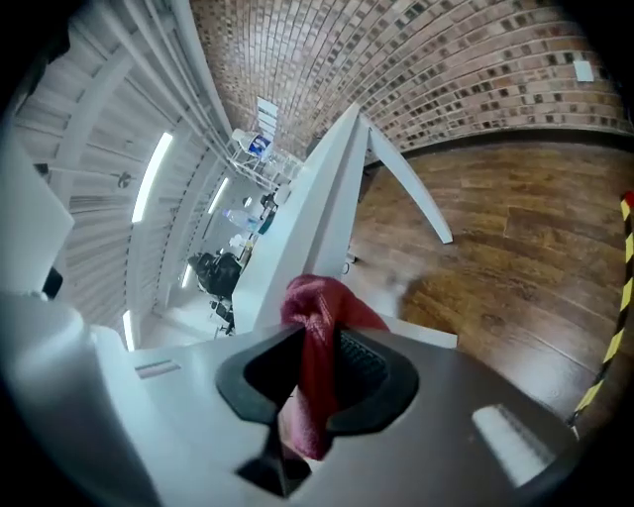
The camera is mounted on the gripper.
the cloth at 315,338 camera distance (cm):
9.4
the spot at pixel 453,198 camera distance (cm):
68.2
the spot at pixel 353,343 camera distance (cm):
7.8
